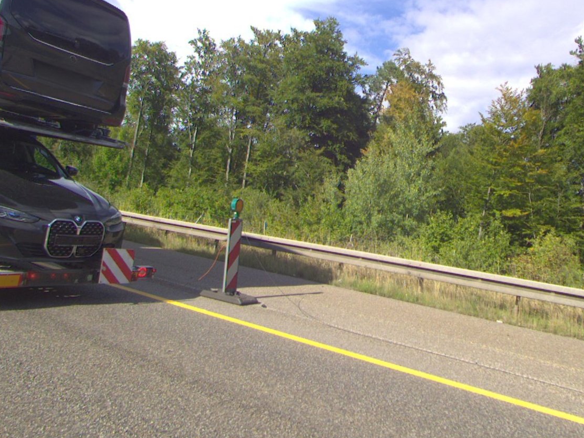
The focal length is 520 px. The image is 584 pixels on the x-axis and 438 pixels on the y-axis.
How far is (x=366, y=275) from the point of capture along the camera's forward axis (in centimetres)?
1152

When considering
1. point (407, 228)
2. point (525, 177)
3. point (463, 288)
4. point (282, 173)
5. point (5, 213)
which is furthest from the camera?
point (282, 173)

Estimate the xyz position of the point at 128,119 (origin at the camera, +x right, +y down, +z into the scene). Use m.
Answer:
(-2.14, -1.27, 7.25)

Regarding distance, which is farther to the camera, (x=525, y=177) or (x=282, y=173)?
(x=282, y=173)

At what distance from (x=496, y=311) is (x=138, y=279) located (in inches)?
242

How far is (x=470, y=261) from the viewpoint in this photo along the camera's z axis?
11.5m

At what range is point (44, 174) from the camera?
7.18 metres

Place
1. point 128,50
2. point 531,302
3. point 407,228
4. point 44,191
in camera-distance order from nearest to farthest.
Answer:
point 44,191
point 128,50
point 531,302
point 407,228

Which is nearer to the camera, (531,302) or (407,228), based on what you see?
(531,302)

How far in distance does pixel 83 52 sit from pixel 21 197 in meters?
1.82

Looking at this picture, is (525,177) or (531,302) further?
(525,177)

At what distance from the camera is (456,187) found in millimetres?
54351

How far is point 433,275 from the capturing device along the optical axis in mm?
10033

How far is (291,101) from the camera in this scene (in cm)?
5827

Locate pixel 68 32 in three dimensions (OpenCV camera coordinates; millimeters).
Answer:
(-2548, -2070, 6365)

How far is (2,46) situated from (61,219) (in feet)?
6.18

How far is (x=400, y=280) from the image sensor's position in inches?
426

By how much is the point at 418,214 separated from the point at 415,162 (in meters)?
2.94

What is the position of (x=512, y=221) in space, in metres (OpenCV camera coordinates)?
(17.55, 0.20, 39.48)

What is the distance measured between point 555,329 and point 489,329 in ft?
4.67

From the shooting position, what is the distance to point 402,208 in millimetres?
29059

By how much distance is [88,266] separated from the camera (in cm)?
636

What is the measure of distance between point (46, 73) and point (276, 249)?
704cm
